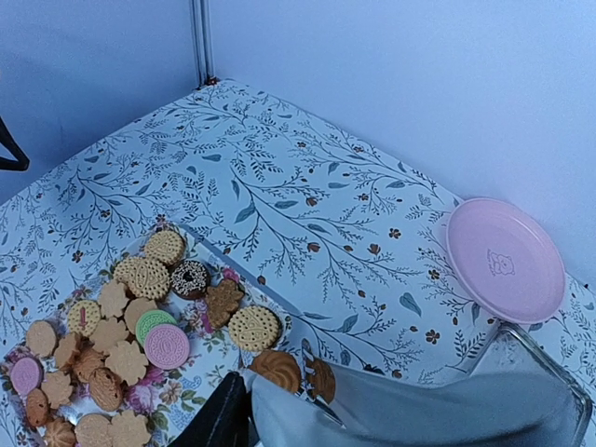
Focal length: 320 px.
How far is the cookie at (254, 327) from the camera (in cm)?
30.7
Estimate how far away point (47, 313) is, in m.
0.285
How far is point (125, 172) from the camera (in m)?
0.444
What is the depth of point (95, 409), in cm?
22.6
